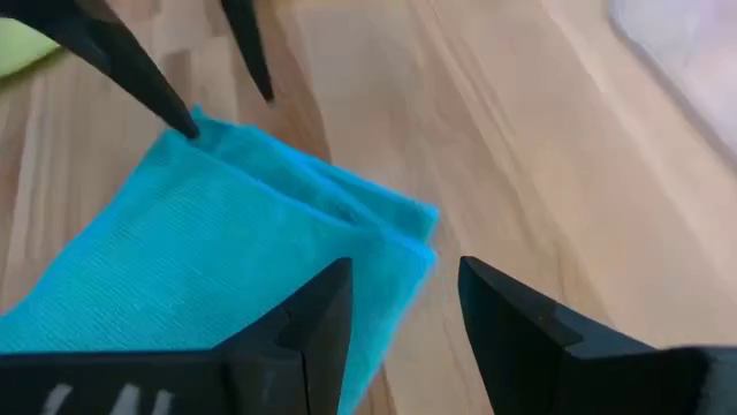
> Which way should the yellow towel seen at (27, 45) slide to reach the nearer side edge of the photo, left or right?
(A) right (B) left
(B) left
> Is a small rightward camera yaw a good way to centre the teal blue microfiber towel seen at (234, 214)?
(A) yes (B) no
(B) no
